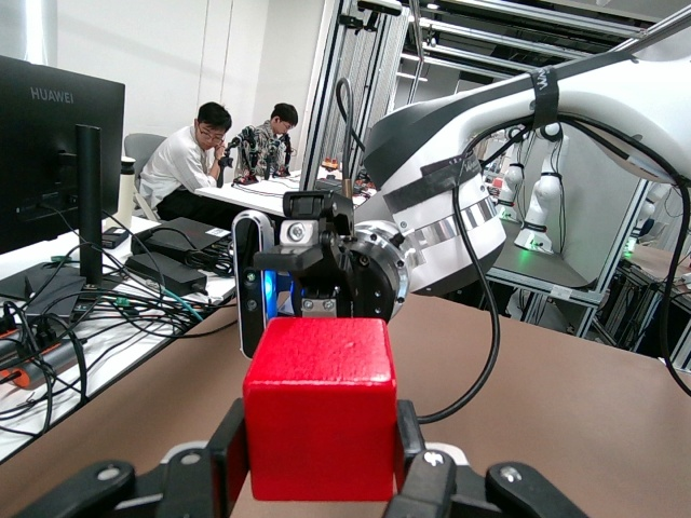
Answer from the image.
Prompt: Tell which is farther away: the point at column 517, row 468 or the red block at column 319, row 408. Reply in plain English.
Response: Depth comparison of the point at column 517, row 468 and the red block at column 319, row 408: the farther is the red block at column 319, row 408.

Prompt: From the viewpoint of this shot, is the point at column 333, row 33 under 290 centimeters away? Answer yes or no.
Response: Yes.

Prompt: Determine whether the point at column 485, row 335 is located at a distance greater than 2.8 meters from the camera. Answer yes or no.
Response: No.

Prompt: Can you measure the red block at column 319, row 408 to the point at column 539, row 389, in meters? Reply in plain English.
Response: The distance of the red block at column 319, row 408 from the point at column 539, row 389 is about 0.914 meters.

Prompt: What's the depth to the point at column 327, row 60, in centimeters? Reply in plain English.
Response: The point at column 327, row 60 is at a depth of 122.5 centimeters.

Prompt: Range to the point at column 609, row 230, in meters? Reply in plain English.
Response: The z-distance from the camera to the point at column 609, row 230 is 2.011 meters.

